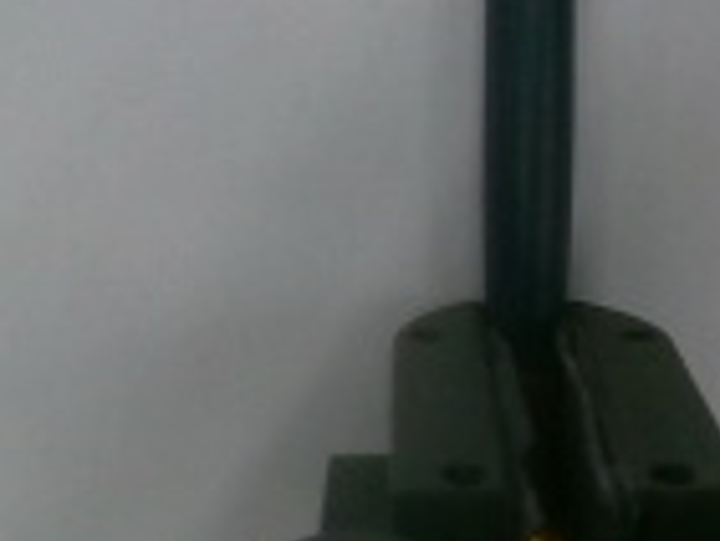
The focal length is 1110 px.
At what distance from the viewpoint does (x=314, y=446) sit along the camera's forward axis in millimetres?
105

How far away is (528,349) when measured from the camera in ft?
0.291

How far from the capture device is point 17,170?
0.328 feet

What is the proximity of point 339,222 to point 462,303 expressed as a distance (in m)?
0.014

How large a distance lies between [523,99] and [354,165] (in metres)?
0.016

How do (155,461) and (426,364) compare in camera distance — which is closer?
(426,364)

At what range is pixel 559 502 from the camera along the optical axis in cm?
8.6

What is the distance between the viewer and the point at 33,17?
0.098 metres

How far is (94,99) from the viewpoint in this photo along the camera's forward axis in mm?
99

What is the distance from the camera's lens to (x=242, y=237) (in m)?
0.101

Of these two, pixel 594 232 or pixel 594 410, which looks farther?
pixel 594 232

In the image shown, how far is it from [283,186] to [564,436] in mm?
35

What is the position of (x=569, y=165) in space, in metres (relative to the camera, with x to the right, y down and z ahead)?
(0.019, -0.009, 0.098)

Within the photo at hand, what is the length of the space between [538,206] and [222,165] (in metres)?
0.029

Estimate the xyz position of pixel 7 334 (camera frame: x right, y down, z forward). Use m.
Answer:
(-0.032, 0.006, 0.102)

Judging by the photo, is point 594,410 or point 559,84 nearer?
point 594,410

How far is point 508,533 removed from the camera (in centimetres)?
7.1
